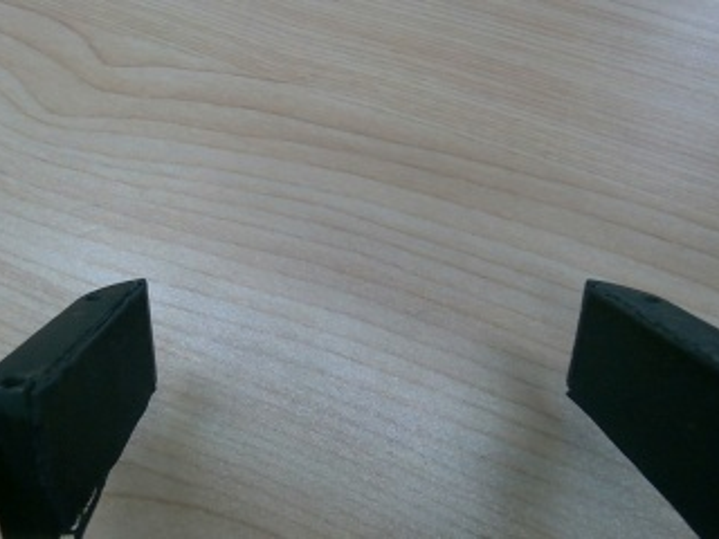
Now find how far the point at 133,216 is from the point at 342,122. Answer in mm. Roughly is fine.
Answer:
Straight line: 67 mm.
Tell me how far into the scene the point at 601,37 sits, measured from the camera. Answer in mm. Roughly is fine.
Answer:
The camera is 171 mm from the point at 601,37.
Please determine how far apart the point at 77,412 and the point at 160,477 are. Answer in mm. Roughly is fine.
Answer:
Roughly 46 mm in a straight line.
Compare the depth of the point at 160,477 and the point at 77,412; which is closer to the camera?
Answer:
The closer one is the point at 77,412.
In this picture, how far from the camera is the point at 255,48, in mm? Roughly is fine.
Answer:
Roughly 160 mm.
Let me know the depth of the point at 133,216. Answer in mm. Roughly is fine.
Answer:
128 mm or so.
Q: distance between the point at 601,37 and the point at 315,515, in mm? Roughly is fine.
Answer:
I'd say 173 mm.
